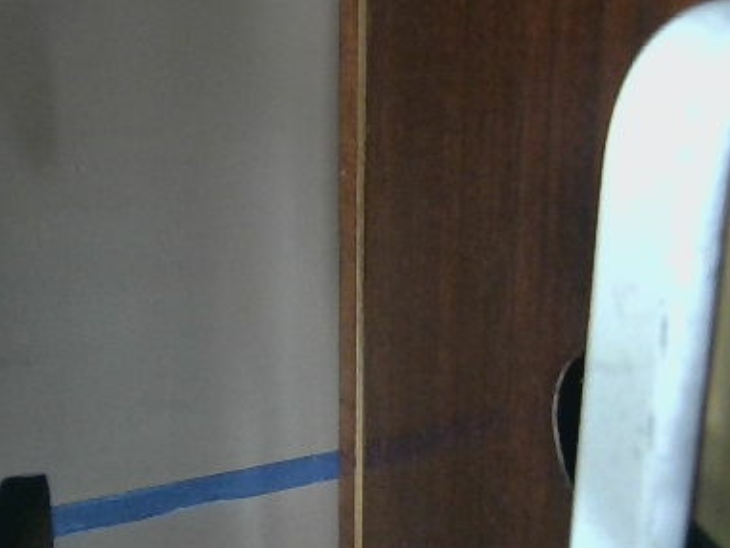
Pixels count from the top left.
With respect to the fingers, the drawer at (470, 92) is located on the right.
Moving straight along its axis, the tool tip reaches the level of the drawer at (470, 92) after 1.9 inches.
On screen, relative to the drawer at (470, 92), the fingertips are lower.
